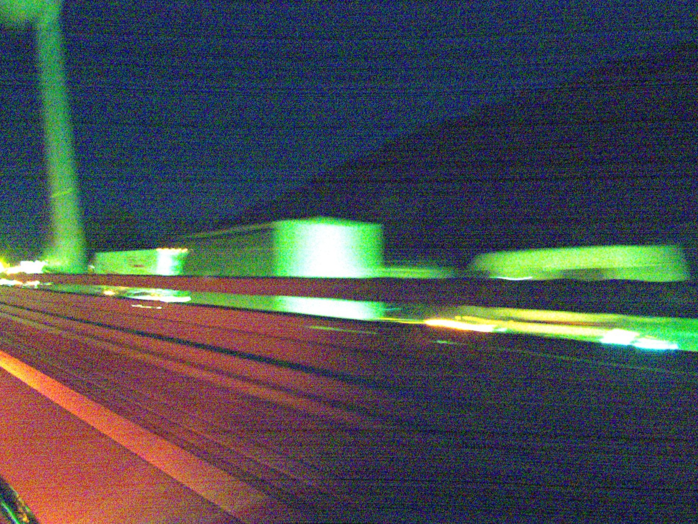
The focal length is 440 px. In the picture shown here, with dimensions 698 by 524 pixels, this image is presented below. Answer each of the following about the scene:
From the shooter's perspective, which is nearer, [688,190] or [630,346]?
[630,346]

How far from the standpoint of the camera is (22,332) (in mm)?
9717

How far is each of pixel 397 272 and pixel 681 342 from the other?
1.60 meters

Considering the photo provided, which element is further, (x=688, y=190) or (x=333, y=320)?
(x=688, y=190)

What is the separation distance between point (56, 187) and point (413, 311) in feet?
34.4

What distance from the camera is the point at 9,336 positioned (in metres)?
9.33

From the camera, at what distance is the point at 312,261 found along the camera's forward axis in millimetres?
9883

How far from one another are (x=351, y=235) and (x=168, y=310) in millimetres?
6703

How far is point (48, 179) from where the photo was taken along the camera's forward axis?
10.3 meters

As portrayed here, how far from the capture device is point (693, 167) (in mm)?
70928

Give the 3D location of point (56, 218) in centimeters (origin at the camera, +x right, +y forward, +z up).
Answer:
(-689, 1003, 101)

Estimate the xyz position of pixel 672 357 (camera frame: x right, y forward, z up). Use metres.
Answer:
(1.34, 1.85, -0.39)

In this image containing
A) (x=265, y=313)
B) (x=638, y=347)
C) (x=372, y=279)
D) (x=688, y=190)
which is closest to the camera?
(x=638, y=347)

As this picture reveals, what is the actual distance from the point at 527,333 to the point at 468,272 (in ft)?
1.65

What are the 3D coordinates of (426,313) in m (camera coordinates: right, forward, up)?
(0.49, 2.78, -0.32)

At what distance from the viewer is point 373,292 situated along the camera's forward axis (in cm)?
299

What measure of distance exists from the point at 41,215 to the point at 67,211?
1.21 m

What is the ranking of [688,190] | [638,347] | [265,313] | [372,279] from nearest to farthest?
[638,347] < [372,279] < [265,313] < [688,190]

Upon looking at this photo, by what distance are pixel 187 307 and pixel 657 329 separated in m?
12.0

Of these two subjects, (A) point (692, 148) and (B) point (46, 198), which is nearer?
(B) point (46, 198)

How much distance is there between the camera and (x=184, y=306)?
12.5 metres

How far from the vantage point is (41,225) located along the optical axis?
35.0 ft

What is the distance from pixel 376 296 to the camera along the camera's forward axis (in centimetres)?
298
